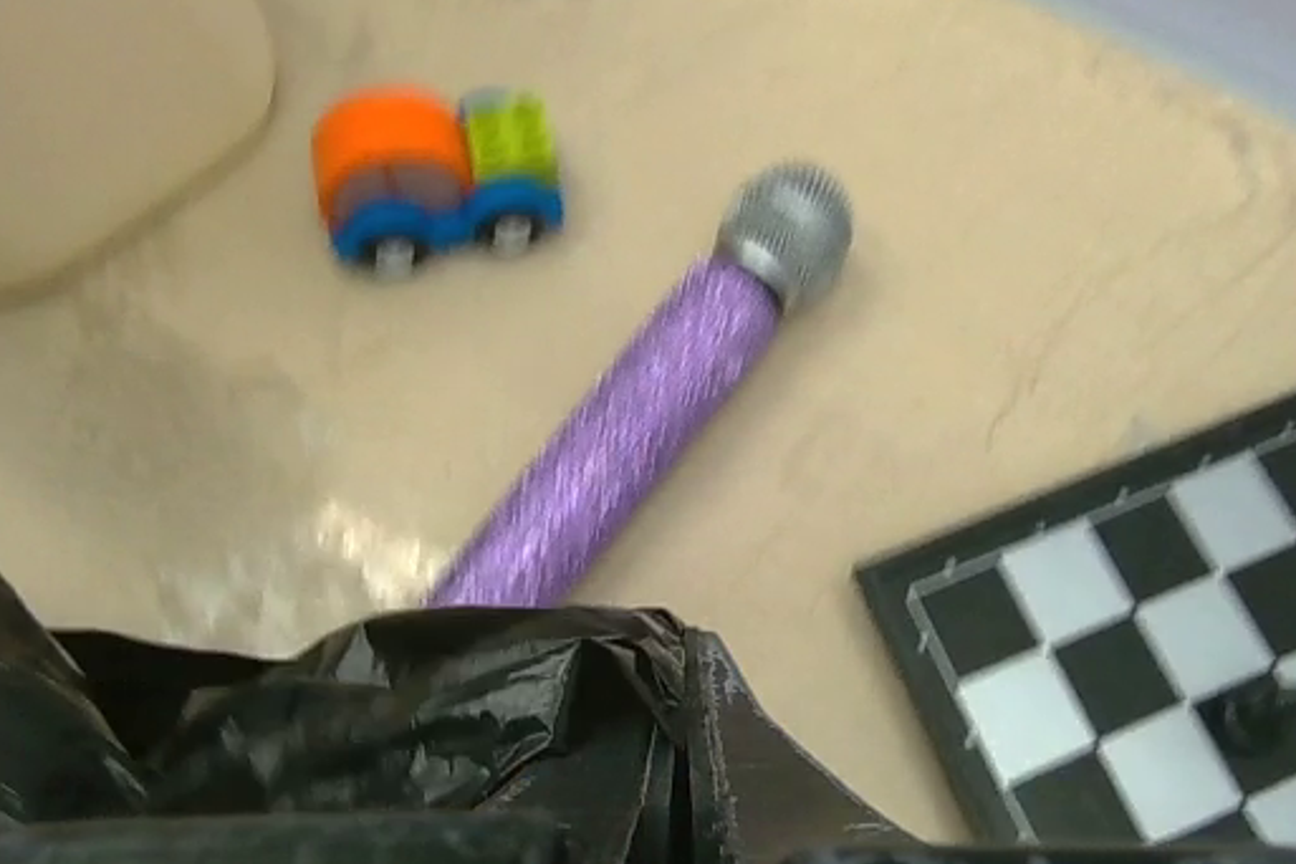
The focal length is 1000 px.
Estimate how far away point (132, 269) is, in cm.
41.2
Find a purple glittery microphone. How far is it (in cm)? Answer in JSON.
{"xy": [776, 258], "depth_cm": 37.1}
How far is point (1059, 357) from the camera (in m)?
0.403
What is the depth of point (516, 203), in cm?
39.4
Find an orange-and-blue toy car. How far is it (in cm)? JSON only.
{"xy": [423, 178], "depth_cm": 38.1}
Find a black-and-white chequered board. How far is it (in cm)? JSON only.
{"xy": [1067, 637], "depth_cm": 34.4}
